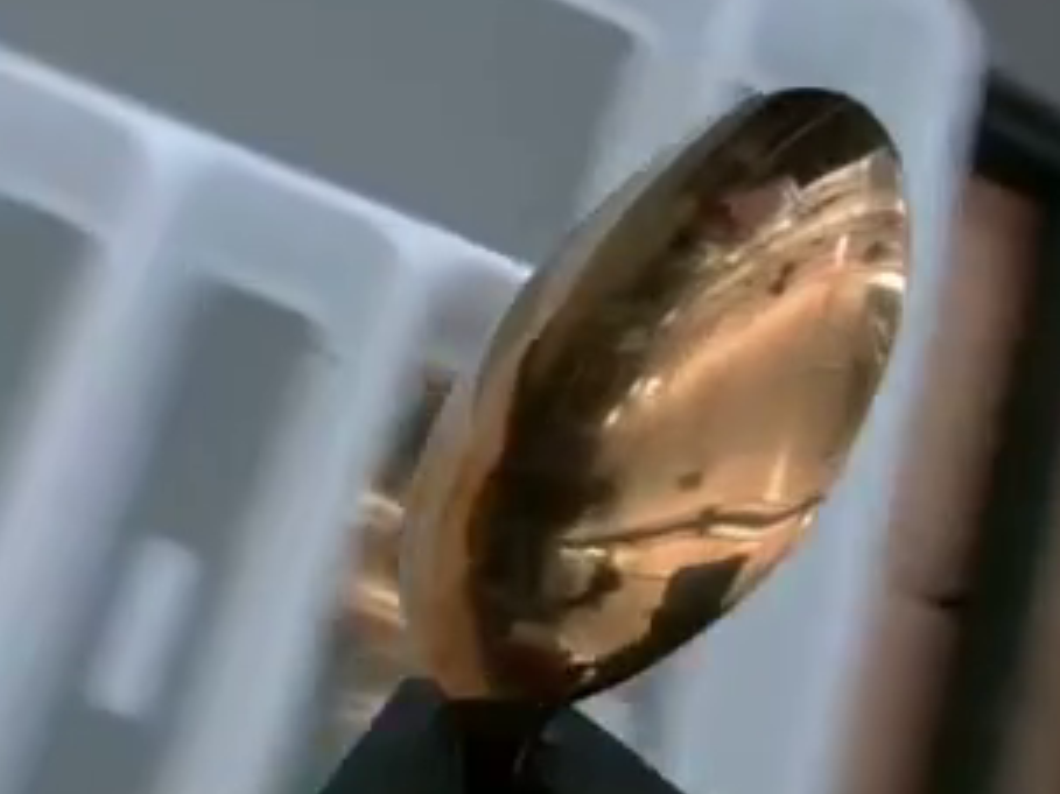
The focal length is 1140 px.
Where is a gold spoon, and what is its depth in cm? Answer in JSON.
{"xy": [638, 445], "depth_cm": 8.9}
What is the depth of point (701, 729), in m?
0.28
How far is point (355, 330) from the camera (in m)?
0.27
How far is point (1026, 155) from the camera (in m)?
0.34
